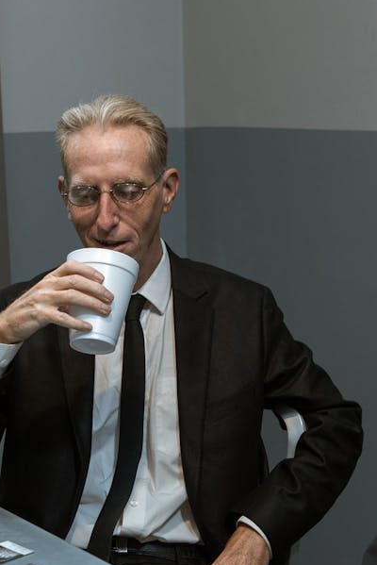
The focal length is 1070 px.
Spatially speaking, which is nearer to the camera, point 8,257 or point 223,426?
point 223,426

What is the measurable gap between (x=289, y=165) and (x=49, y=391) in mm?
1250

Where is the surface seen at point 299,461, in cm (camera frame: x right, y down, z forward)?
(21, 33, 197)

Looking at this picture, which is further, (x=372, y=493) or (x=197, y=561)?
(x=372, y=493)

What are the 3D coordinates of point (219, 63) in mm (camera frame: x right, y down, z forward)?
(91, -638, 3199)

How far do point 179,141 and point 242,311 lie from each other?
1343 mm

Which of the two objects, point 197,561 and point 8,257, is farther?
point 8,257

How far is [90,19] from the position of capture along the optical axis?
311 centimetres

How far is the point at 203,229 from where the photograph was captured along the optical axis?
3303mm

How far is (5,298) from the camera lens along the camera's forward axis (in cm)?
210

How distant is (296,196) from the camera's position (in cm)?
297

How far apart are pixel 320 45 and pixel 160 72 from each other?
0.59m

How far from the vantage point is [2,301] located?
210cm

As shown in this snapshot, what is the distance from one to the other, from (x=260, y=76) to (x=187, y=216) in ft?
1.70

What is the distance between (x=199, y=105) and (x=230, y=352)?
1.40 metres

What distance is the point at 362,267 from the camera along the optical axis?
280cm

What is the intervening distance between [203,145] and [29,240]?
62 cm

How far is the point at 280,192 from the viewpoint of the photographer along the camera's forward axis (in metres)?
3.02

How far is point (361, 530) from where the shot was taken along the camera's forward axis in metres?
2.84

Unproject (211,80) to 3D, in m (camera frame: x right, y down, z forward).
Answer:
(0.07, -0.59, 3.23)

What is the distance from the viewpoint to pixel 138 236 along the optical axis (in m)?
1.99
